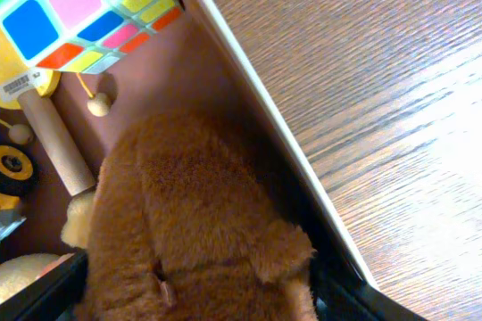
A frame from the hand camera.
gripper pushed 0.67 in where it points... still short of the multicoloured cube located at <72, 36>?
yes
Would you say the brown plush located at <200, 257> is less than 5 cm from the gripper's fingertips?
yes
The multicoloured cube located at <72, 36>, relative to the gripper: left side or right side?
left
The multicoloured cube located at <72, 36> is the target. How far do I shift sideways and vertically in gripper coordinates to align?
left: 1.7 in / up: 2.7 in
